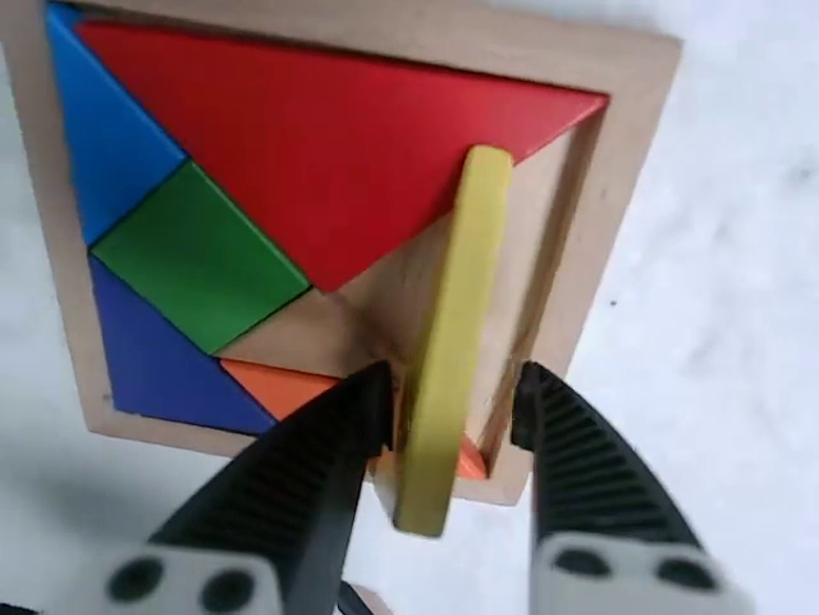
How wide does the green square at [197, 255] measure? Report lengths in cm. 3.4 centimetres
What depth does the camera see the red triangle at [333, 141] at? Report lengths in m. 0.108 metres.
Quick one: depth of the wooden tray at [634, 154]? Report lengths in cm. About 10.7 centimetres.
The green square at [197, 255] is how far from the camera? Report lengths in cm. Roughly 12.2 centimetres.
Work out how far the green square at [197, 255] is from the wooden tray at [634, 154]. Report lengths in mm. roughly 90 millimetres
